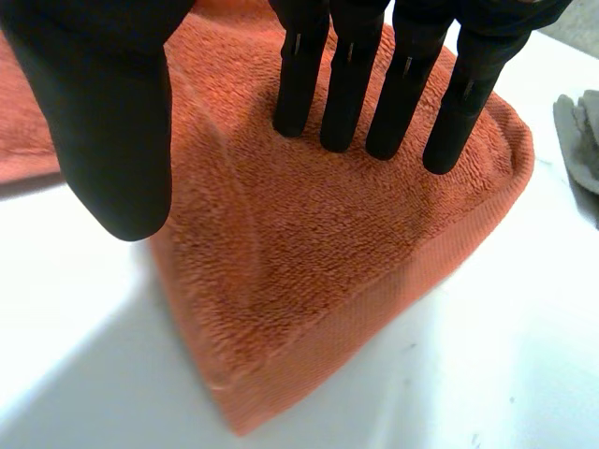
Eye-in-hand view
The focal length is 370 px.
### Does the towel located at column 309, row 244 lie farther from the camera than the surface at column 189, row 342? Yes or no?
yes

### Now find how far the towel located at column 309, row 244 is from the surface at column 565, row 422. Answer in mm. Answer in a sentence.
The distance of the surface at column 565, row 422 from the towel located at column 309, row 244 is about 113 mm.

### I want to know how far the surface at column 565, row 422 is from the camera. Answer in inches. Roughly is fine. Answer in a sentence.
The depth of the surface at column 565, row 422 is 5 in.

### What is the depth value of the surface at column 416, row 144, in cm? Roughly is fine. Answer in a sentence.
The range from the camera to the surface at column 416, row 144 is 19 cm.

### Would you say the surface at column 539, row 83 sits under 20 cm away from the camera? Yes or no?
no

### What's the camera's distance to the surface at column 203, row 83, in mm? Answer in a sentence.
Looking through the camera, the surface at column 203, row 83 is about 171 mm away.

